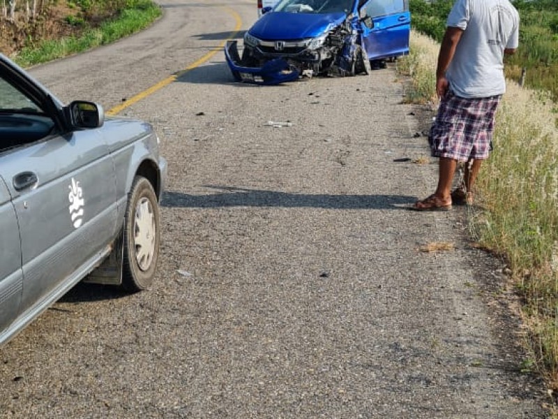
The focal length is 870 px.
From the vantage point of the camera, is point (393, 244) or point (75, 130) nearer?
point (75, 130)

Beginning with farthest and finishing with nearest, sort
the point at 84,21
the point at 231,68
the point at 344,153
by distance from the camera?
the point at 84,21 → the point at 231,68 → the point at 344,153

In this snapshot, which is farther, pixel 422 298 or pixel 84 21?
pixel 84 21

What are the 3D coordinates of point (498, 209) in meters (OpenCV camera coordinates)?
(1.75, 0.00, 6.91)

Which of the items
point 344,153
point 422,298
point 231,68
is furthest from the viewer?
point 231,68

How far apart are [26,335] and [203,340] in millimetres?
949

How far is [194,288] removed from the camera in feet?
17.7

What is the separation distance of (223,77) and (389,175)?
8.28m

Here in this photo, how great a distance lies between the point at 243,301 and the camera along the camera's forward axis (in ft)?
17.0

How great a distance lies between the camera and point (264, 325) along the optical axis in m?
4.82

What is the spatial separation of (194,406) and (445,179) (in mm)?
3785

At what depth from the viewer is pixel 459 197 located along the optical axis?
296 inches

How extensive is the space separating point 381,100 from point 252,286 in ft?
27.9

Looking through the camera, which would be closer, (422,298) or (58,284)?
(58,284)

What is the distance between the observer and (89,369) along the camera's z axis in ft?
14.0

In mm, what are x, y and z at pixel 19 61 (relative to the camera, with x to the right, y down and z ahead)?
(-5951, -3395, 19906)

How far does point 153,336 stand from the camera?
4676 mm

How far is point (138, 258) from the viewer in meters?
5.20

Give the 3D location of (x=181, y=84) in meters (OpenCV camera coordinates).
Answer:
(-1.72, -2.19, 15.21)

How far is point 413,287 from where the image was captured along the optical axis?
5422mm

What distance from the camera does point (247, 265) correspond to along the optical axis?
19.1 feet

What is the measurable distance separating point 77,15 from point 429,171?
110 ft

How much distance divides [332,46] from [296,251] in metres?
9.65
